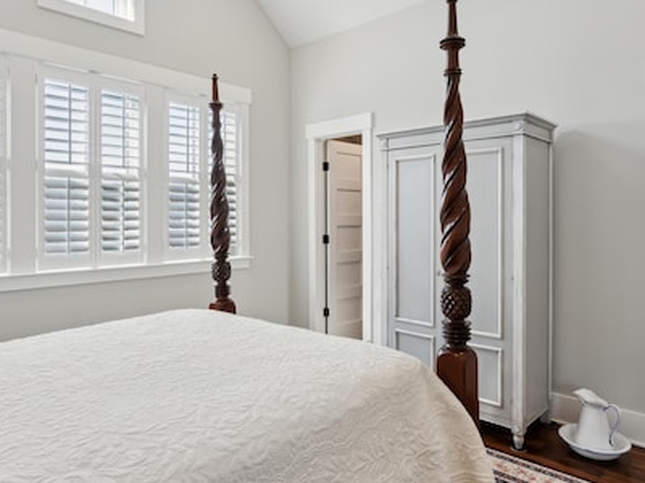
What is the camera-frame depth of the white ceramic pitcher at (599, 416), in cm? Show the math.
Edges: (593, 391), (593, 451)
Actual span across the line of sight: about 33.6 cm
Span in pixels = 451 - 391 = 60 px
Focal length: about 490 px
Depth = focal length * actual span / span in pixels = 490 * 33.6 / 60 = 274.4 cm
